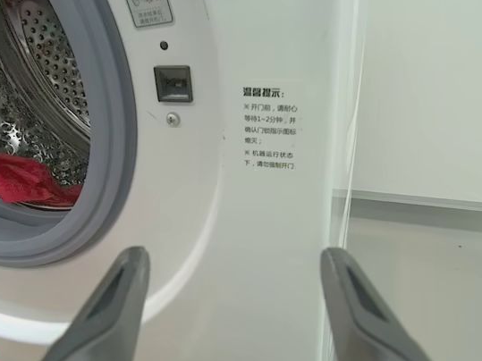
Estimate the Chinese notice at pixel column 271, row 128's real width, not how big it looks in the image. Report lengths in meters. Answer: 0.031 meters.
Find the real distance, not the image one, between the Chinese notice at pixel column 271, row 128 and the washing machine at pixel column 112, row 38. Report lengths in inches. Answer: 4.0 inches.
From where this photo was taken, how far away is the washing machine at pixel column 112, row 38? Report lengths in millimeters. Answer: 242 millimeters.
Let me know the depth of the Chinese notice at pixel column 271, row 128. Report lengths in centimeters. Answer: 22.4 centimeters.
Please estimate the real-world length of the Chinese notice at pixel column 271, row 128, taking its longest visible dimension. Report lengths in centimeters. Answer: 4.7 centimeters.
